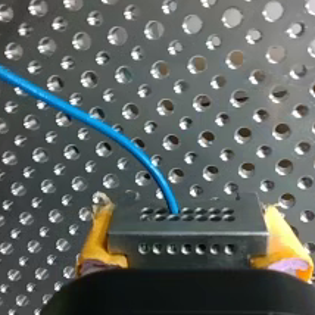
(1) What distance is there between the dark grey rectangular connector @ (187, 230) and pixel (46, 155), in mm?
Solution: 170 mm
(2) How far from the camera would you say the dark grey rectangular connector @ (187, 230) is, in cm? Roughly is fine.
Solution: 12 cm
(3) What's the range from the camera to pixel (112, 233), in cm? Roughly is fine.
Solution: 12 cm
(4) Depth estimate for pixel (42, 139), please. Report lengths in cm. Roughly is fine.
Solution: 26 cm
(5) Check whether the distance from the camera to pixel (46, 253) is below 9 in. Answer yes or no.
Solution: No
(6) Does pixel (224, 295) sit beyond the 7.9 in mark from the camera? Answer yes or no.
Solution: No
